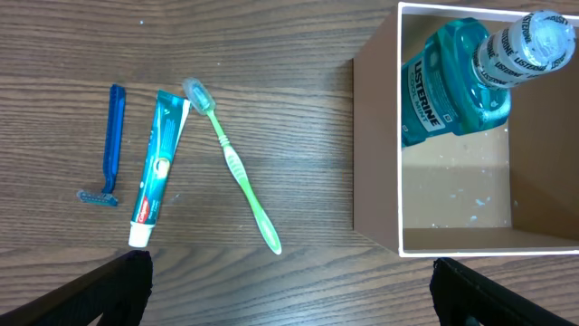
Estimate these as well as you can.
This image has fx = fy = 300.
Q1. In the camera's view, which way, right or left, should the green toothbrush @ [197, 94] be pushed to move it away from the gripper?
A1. left

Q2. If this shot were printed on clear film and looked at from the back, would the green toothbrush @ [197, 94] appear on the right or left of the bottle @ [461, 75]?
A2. right

